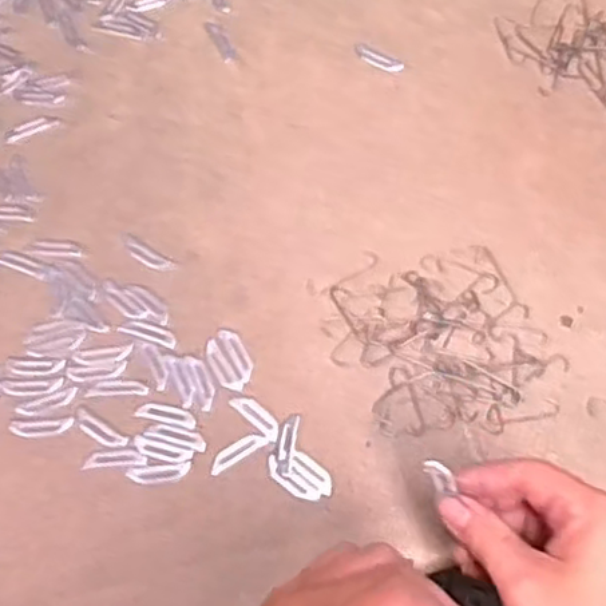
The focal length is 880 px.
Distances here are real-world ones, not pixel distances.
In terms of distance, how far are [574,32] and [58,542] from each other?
1.506 ft

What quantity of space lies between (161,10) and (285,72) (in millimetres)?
104

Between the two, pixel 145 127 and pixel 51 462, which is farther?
pixel 145 127

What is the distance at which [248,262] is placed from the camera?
20.99 inches

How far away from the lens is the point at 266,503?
1.578 ft

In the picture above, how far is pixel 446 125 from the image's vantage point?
0.569 m

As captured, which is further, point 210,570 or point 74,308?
point 74,308

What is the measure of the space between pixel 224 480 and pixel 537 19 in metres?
0.373

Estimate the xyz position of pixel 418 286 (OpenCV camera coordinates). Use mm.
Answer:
(69, -10, 524)

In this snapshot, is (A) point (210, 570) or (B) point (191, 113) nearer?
(A) point (210, 570)

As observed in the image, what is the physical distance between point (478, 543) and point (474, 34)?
36.4 cm

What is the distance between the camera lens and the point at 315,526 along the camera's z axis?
0.475 m

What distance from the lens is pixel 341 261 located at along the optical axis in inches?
20.88

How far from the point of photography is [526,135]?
563 mm

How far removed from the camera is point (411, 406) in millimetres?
499

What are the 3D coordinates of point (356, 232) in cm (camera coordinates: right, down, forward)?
(3.3, -4.4, 53.8)

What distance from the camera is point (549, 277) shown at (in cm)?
52.6

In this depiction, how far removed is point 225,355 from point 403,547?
0.487 feet

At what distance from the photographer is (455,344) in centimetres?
50.9

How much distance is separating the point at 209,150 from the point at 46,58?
140 mm

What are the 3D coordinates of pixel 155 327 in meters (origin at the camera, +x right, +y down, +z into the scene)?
(-0.088, 0.014, 0.525)
